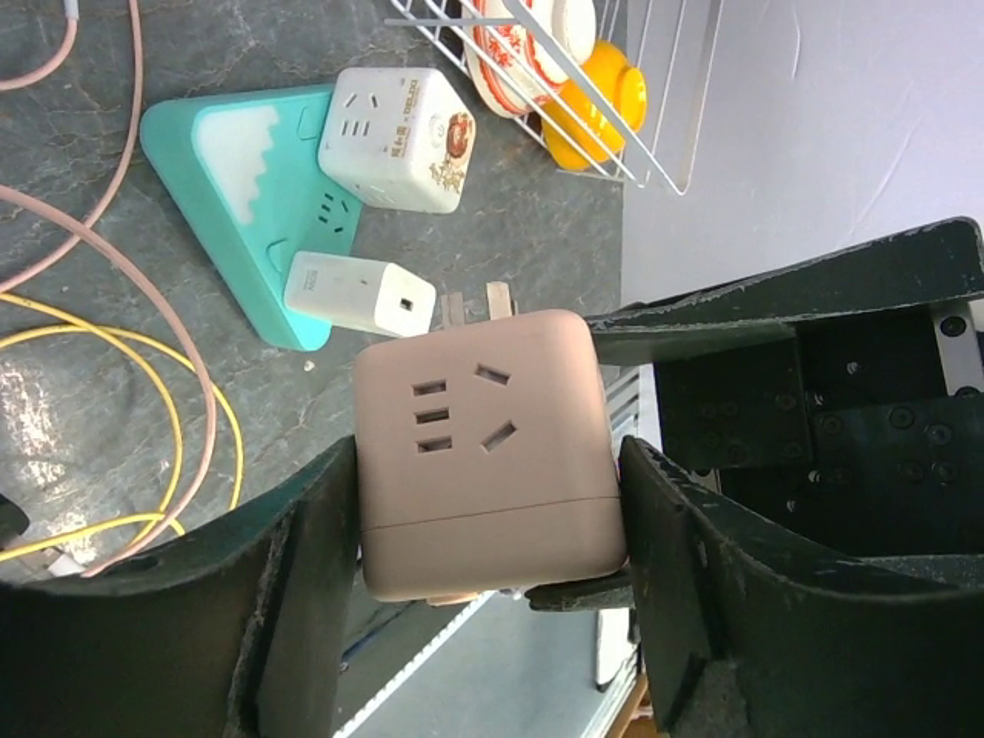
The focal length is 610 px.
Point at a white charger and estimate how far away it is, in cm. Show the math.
Pixel: (357, 294)
Opposite edges: (354, 329), (366, 261)
Size in the image = √((366 - 354)² + (329 - 261)²) = 69 px
True size ≈ 3.3 cm
Depth = focal length · true size / size in the image = 610 · 3.3 / 69 = 29.2 cm
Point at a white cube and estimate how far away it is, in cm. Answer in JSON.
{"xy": [397, 137], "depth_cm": 28.3}
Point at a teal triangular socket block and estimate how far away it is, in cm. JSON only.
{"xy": [229, 154], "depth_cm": 25.6}
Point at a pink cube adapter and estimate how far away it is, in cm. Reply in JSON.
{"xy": [485, 446], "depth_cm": 12.6}
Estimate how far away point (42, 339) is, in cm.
25.0
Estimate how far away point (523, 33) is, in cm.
39.0
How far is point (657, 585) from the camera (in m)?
0.109
